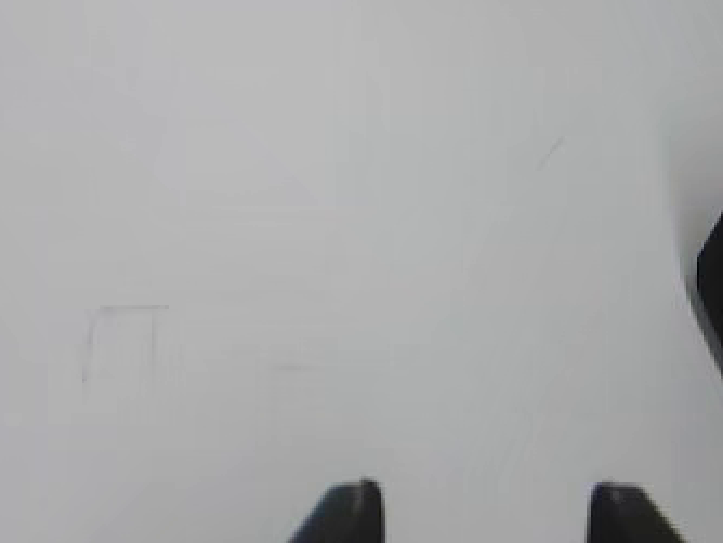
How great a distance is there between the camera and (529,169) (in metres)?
0.477

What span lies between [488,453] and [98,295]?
0.539ft

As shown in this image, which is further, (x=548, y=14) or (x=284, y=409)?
(x=548, y=14)

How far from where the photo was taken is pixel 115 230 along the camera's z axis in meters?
0.450

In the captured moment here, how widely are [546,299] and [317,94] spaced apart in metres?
0.161

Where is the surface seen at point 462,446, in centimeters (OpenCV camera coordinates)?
(3.6, 6.3, 38.0)

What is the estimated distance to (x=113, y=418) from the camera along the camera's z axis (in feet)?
1.271

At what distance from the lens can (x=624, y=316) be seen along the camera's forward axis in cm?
41.8

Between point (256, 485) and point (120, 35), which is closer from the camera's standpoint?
point (256, 485)

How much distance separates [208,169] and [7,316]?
0.352 feet

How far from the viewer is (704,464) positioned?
1.223 feet

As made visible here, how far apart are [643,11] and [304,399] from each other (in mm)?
306

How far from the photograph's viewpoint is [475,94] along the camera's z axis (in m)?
0.512

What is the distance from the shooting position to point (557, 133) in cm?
49.5

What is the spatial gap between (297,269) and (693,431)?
0.553 ft

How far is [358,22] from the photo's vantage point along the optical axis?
551 mm

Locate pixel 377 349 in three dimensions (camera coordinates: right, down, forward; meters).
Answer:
(0.006, 0.030, 0.409)

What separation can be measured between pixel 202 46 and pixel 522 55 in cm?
15.9

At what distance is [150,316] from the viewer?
41.9cm

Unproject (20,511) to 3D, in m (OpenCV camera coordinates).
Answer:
(-0.111, 0.079, 0.363)
